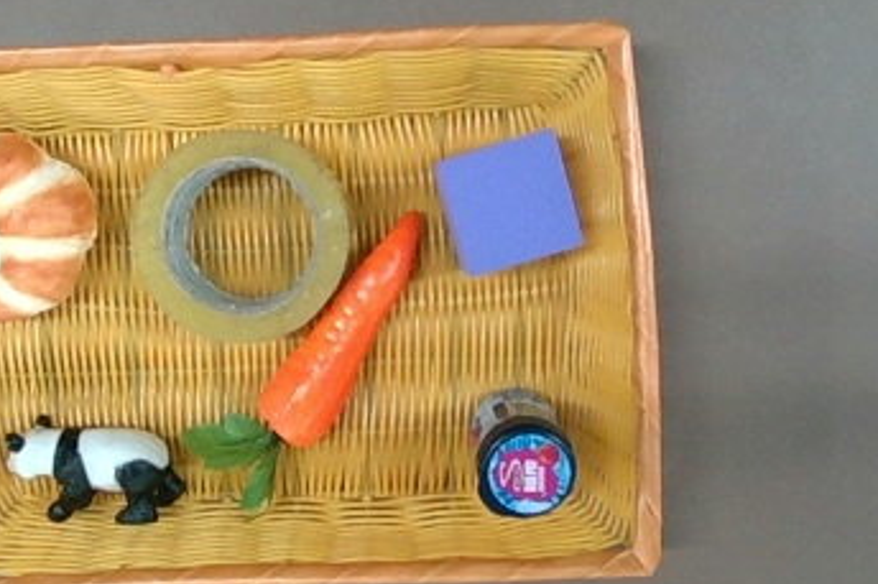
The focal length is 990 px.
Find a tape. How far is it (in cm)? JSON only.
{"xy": [162, 220], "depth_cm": 50.7}
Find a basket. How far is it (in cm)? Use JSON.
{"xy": [379, 506], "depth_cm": 56.3}
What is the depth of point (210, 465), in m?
0.55
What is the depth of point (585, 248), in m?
0.53
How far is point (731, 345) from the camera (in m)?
0.56
